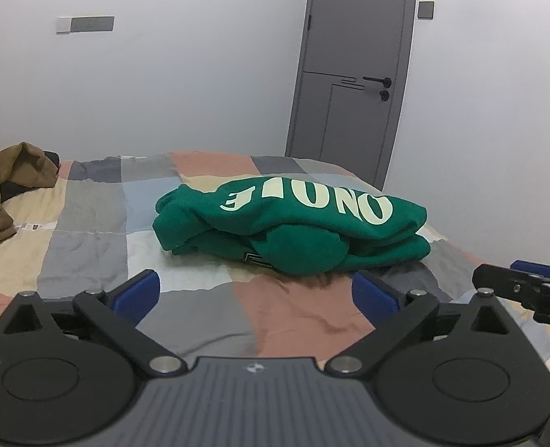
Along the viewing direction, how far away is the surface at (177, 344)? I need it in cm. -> About 40.4 centimetres.
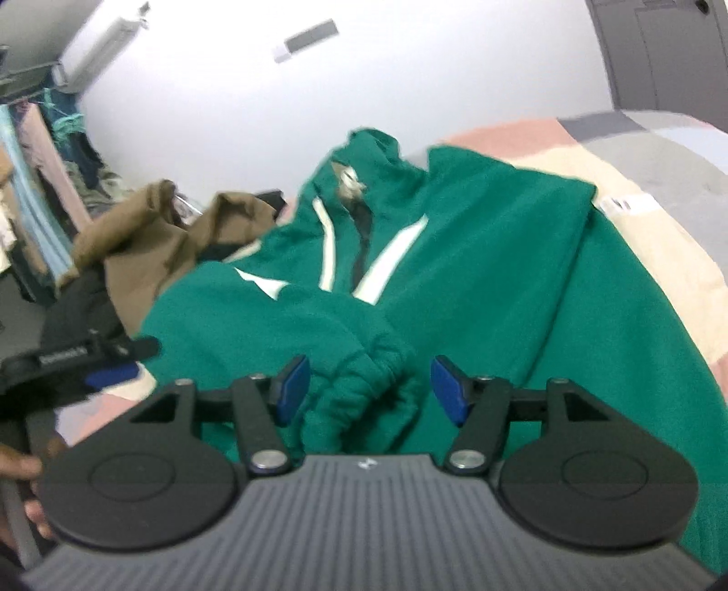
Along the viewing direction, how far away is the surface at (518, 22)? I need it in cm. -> About 131.9 centimetres.
